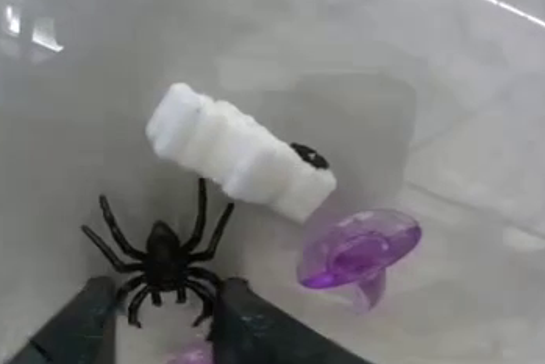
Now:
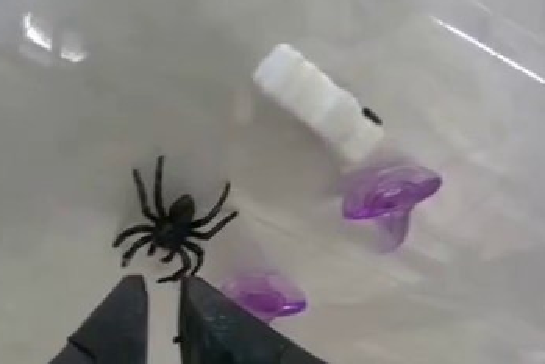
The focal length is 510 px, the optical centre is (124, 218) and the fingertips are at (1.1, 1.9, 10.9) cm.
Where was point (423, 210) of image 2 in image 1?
[405, 263]
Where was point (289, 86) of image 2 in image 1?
[187, 147]
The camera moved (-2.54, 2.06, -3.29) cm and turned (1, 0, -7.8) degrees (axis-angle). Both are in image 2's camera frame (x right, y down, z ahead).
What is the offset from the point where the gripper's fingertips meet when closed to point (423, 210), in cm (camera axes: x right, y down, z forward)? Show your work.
Match in image 1: (405, 263)
Lens distortion: small
Without the rotation = (405, 263) rotated by (-1, 0, 7.8) degrees = (396, 310)
Parallax in y = 310 - 210 = 100 px
Pixels from centre = 310 - 218 = 92 px
Depth = (focal length × move down - pixels from centre × move ahead) / parallax = (510 × 2.06 - 92 × (-3.29)) / 100 = (1050.6 - (-302.68)) / 100 = 1353.28 / 100 = 13.5 cm
Right of the camera = (x - centre x) × depth / focal length = (423 - 124) × 13.5 / 510 = 7.9 cm
Down from the camera = (y - centre y) × depth / focal length = (210 - 218) × 13.5 / 510 = -0.2 cm
Offset = (right, down, depth) - fingertips = (7.9, -0.2, 13.5) - (1.1, 1.9, 10.9) = (6.8, -2.1, 2.6) cm
Between the fingers? no
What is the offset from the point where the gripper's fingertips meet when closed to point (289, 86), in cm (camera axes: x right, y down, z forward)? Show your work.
Match in image 1: (187, 147)
Lens distortion: small
Without the rotation = (187, 147) rotated by (-1, 0, 7.8) degrees = (195, 165)
Parallax in x = 195 - 289 = -94 px
Pixels from centre = 195 - 124 = 71 px
Depth = (focal length × move right - pixels from centre × move ahead) / parallax = (510 × (-2.54) - 71 × (-3.29)) / (-94) = (-1295.4 - (-233.59)) / (-94) = -1061.81 / (-94) = 11.3 cm
Right of the camera = (x - centre x) × depth / focal length = (289 - 124) × 11.3 / 510 = 3.7 cm
Down from the camera = (y - centre y) × depth / focal length = (86 - 218) × 11.3 / 510 = -2.9 cm
Offset = (right, down, depth) - fingertips = (3.7, -2.9, 11.3) - (1.1, 1.9, 10.9) = (2.6, -4.8, 0.4) cm
Between the fingers? no
